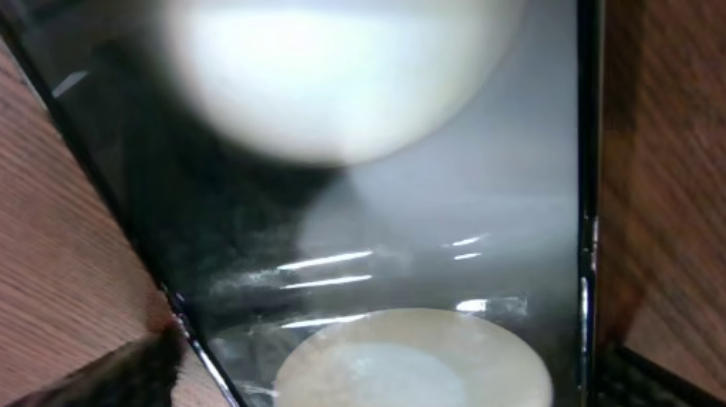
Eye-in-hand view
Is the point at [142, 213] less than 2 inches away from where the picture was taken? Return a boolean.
False
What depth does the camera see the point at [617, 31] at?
2.4 inches.
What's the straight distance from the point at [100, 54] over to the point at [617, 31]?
2.8 inches.
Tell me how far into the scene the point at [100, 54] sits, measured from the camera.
2.6 inches.
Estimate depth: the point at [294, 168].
2.9 inches.
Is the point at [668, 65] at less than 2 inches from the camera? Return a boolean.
False
